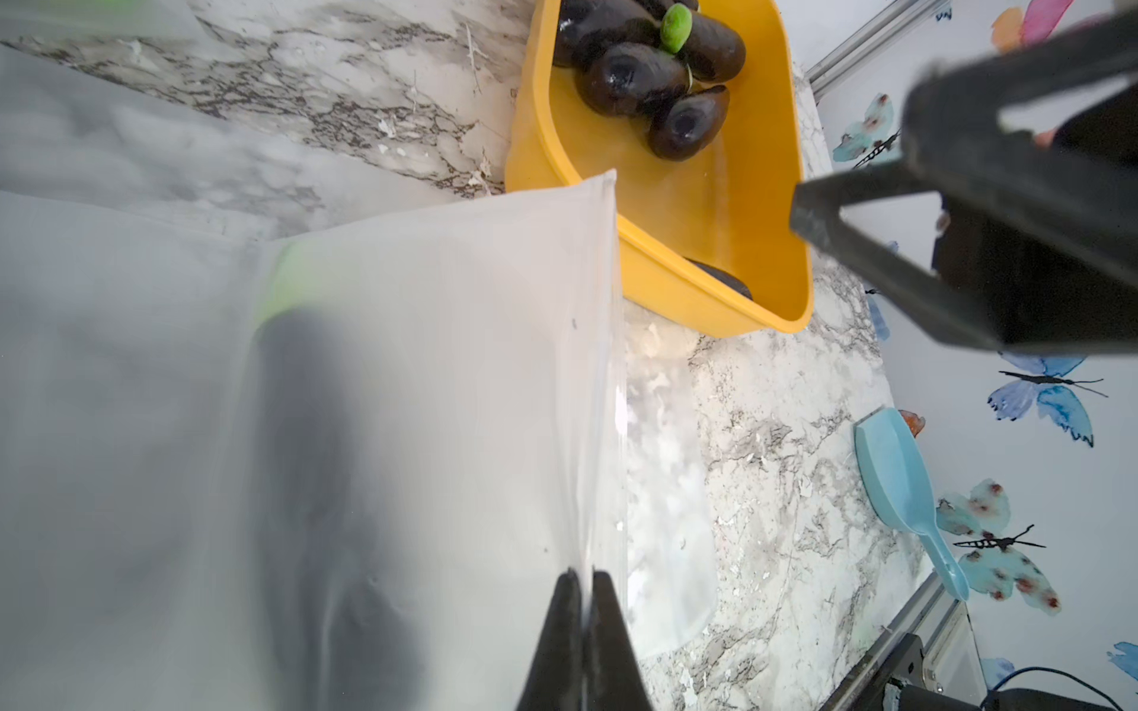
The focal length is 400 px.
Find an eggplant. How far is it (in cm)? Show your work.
Pixel: (685, 127)
Edge pixels: (677, 100), (706, 145)
Span in pixels = sqrt((706 - 677)^2 + (145 - 100)^2) = 54 px
Actual span: about 4.2 cm
Depth = focal length * actual span / span in pixels = 400 * 4.2 / 54 = 31.1 cm
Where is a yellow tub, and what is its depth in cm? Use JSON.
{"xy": [705, 208], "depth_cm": 37.4}
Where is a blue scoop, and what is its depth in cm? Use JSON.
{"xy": [895, 475], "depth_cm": 50.2}
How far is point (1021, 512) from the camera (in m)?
0.52
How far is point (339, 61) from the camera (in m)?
0.20
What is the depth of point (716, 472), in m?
0.31
